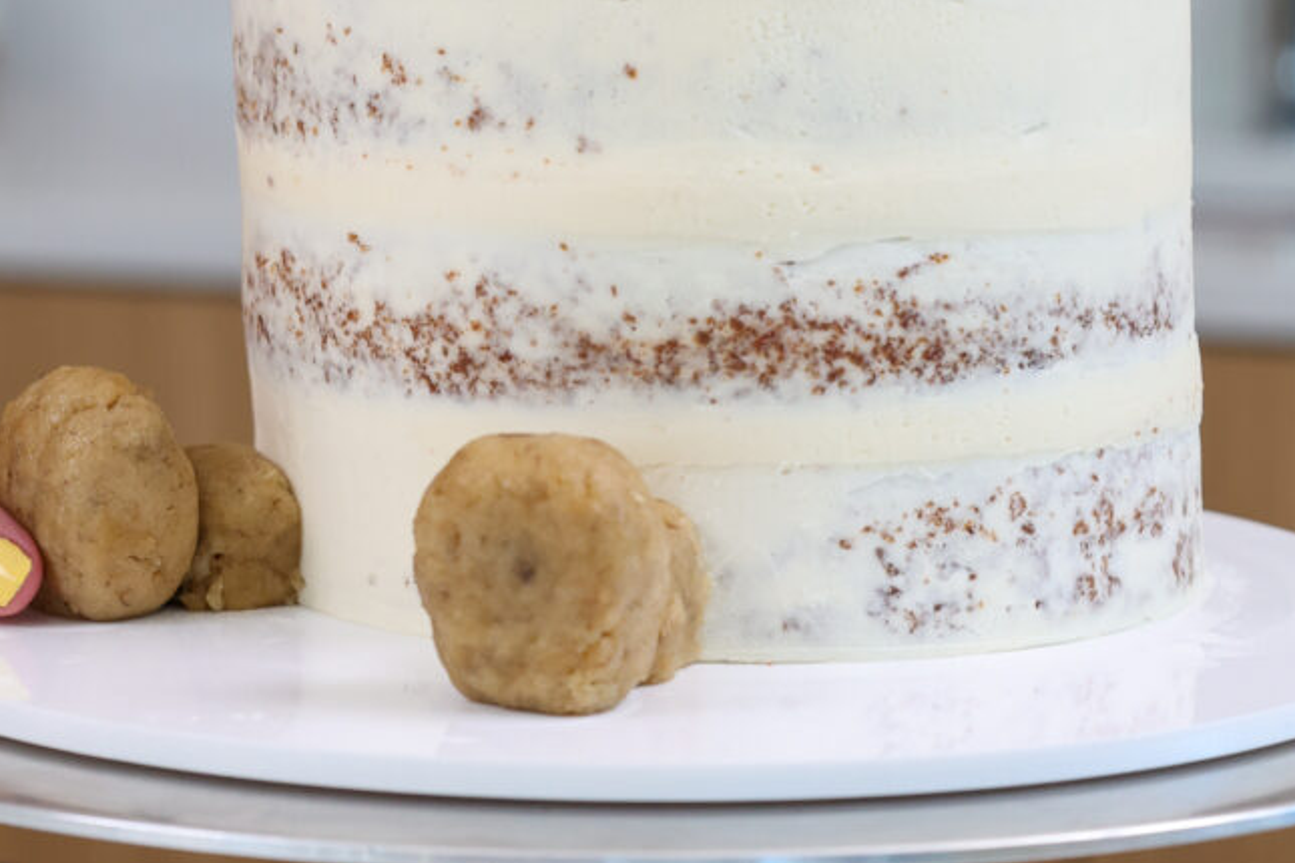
<question>Measure the width of the tan dough ball seen at (543, 572) from the image. (Unit: cm) Format: JSON</question>
<answer>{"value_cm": 4.3}</answer>
<question>Report the depth value at the layered cake seen at (729, 119). (Unit: cm) Format: JSON</question>
<answer>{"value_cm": 81.4}</answer>
<question>What depth does the camera see the tan dough ball seen at (543, 572) at? (Unit: cm) Format: JSON</question>
<answer>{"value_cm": 78.0}</answer>
